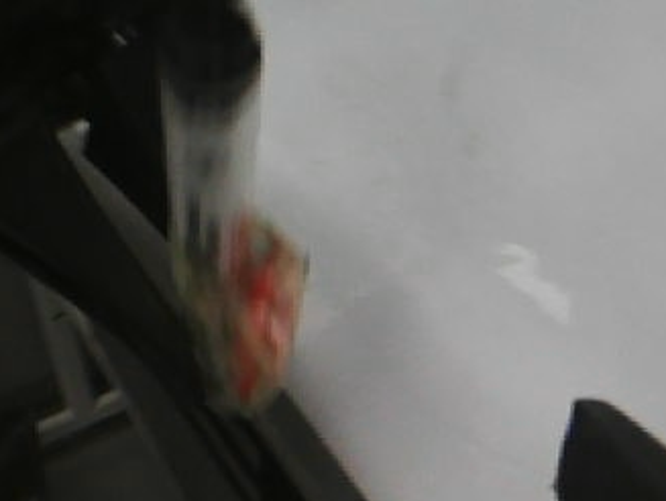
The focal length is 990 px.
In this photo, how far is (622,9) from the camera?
349 millimetres

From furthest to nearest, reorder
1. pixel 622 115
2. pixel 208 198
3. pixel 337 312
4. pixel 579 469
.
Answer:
1. pixel 337 312
2. pixel 622 115
3. pixel 208 198
4. pixel 579 469

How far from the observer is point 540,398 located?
0.34 meters

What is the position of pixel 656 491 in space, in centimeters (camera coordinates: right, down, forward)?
(2.9, 2.2, 9.2)

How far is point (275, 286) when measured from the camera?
0.729ft

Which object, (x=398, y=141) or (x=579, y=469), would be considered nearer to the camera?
(x=579, y=469)

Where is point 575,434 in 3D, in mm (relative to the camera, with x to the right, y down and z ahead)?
(27, 20, 111)

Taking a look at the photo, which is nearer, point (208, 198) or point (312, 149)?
point (208, 198)

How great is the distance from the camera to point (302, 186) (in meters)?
0.42

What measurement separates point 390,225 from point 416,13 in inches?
3.60

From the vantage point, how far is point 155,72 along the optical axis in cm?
21.2

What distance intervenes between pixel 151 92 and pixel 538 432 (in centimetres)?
18.9

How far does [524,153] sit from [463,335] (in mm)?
70

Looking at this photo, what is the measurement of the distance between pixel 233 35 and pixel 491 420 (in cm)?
18.9

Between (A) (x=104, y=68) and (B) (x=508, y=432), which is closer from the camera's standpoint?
(A) (x=104, y=68)

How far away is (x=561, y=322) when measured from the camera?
34.0 centimetres

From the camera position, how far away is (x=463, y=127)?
1.260 feet

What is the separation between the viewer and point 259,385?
220 millimetres

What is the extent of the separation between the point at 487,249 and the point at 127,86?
188mm

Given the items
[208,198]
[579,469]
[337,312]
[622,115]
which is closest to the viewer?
[579,469]

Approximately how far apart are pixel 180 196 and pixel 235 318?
1.14 inches

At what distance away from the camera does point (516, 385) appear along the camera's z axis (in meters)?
0.34

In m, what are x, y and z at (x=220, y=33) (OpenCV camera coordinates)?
(-0.024, -0.046, 0.209)
